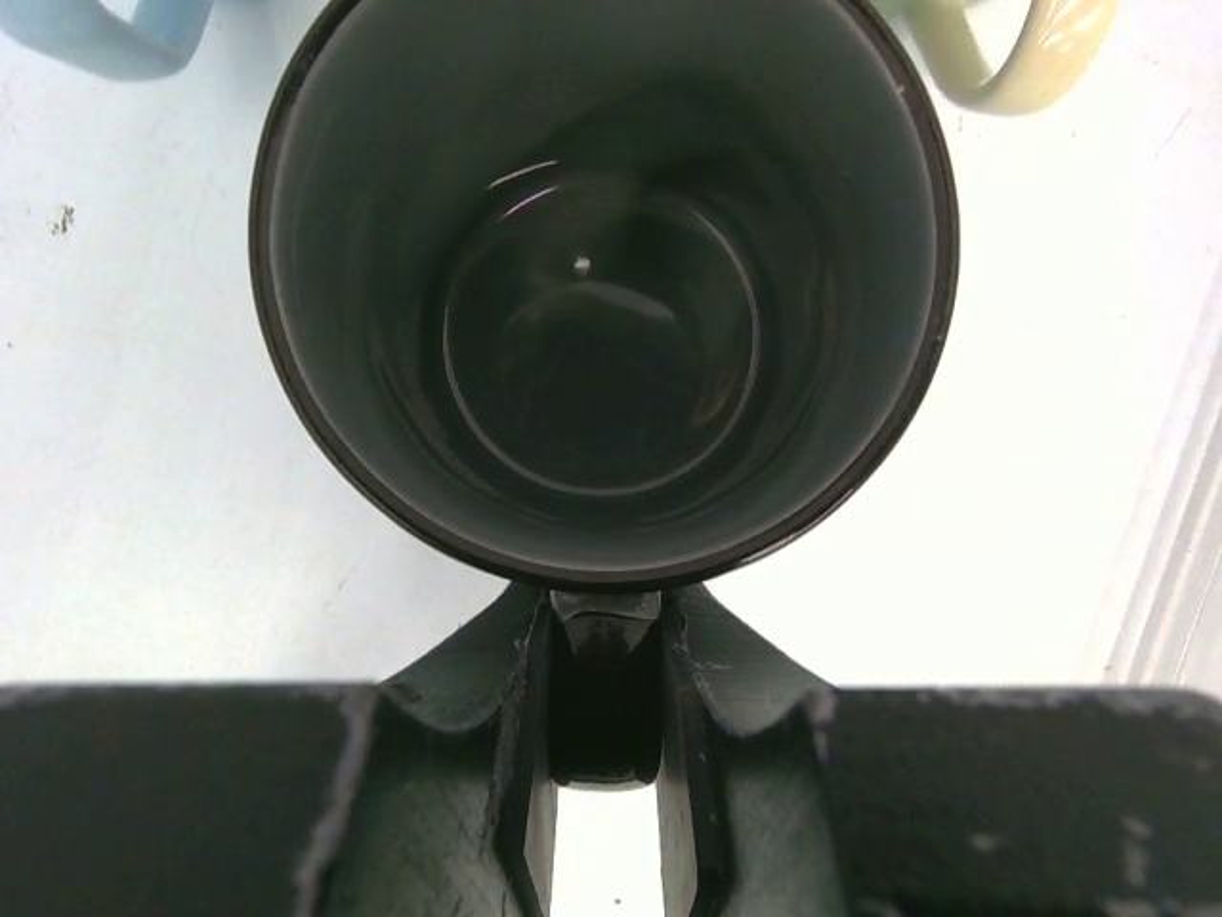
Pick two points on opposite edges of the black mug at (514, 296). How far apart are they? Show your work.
Physical size ≈ 8.9 cm
Edge pixels: (256, 296), (951, 296)
Apparent size = 951 - 256 = 695 px
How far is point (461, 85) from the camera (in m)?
0.116
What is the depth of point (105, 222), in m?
0.193
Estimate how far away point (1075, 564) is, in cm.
21.7
